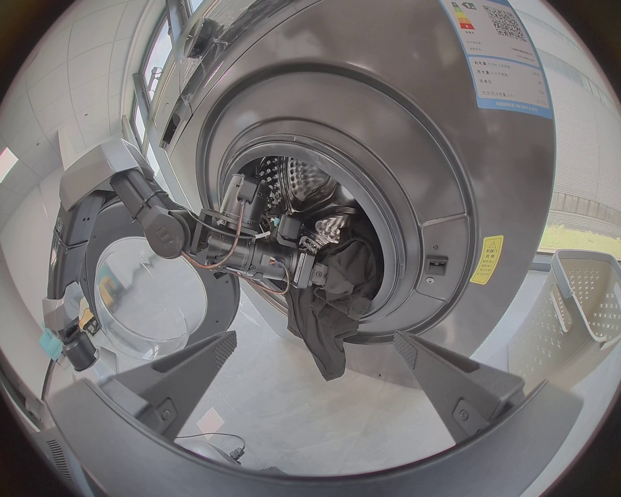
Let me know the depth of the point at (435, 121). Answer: approximately 0.079 meters
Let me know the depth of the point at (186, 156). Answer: approximately 0.247 meters
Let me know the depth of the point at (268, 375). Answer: approximately 0.509 meters
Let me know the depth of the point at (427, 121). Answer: approximately 0.082 meters
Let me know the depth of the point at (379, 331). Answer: approximately 0.262 meters
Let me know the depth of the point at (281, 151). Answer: approximately 0.158 meters
